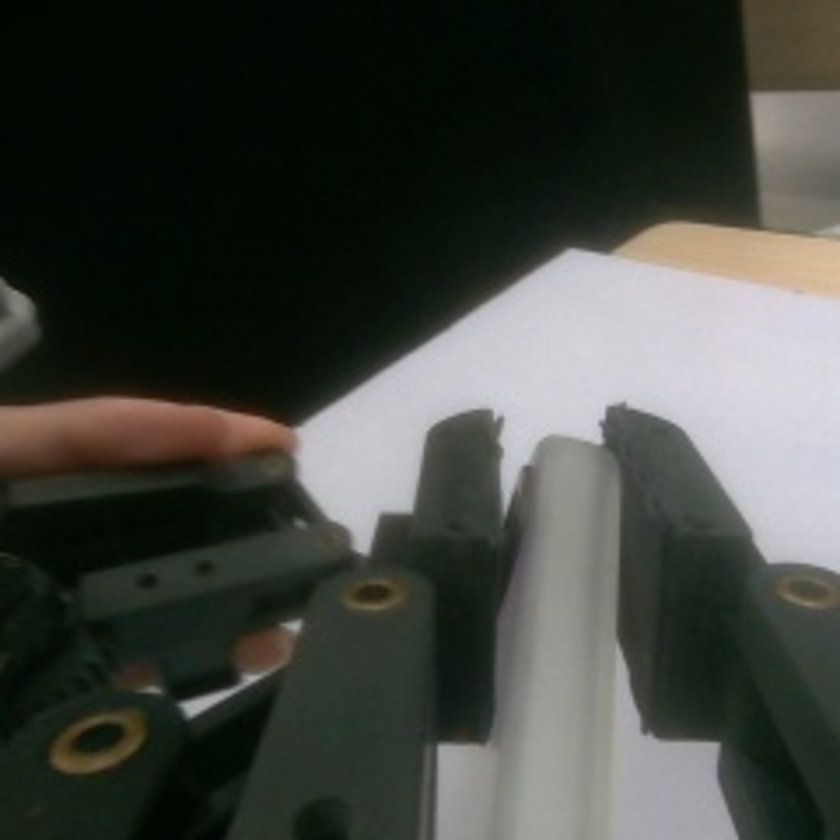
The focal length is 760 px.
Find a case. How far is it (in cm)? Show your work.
Position in the image: (554, 614)
Endpoints: (498, 637), (617, 641)
Apparent span = √((617 − 498)² + (641 − 637)²) = 119 px
True span ≈ 1.2 cm
Depth = focal length × true span ÷ apparent span = 760 × 1.2 ÷ 119 = 7.7 cm
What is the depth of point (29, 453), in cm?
14.0
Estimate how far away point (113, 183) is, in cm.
86.0
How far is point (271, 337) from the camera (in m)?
1.027
